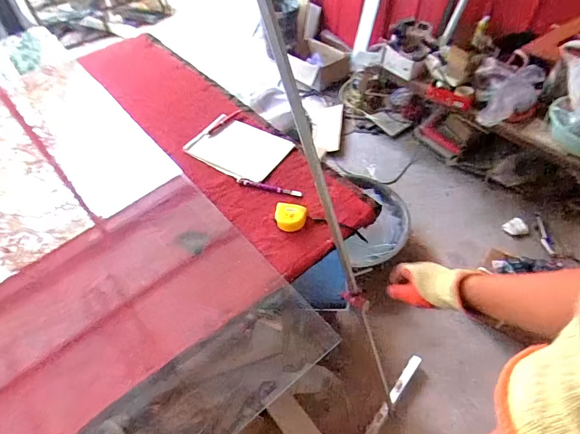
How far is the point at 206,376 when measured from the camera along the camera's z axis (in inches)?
52.18

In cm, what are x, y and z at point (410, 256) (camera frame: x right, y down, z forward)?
(61.8, 20.5, 189.8)

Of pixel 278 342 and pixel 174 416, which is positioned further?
pixel 278 342

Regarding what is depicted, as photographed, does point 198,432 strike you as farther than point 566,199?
No

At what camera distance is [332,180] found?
958 mm

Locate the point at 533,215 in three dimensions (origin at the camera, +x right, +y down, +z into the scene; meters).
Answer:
(1.353, -0.010, 2.054)

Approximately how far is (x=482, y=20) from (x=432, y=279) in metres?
2.43

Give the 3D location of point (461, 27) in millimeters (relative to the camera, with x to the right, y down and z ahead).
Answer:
(1137, -1258, 2446)

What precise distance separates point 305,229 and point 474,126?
2054 millimetres

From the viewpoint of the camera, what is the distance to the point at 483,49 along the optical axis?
2.23 meters

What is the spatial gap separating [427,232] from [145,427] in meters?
1.58

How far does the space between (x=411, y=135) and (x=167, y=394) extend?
235.0 centimetres

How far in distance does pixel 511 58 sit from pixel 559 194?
859mm

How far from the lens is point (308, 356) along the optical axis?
146.1 centimetres

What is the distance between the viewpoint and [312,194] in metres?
0.92

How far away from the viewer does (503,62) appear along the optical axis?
7.261ft

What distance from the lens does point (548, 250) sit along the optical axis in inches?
76.60

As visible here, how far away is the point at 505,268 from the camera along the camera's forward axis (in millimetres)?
1596

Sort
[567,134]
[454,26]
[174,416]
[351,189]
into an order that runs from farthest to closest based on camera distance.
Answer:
[454,26] > [567,134] > [174,416] > [351,189]

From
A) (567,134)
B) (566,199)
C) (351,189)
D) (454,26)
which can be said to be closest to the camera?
(351,189)

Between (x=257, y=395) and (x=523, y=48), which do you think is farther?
(x=523, y=48)

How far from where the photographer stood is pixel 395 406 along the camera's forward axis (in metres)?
1.37

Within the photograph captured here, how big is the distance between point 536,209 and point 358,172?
3.473 ft
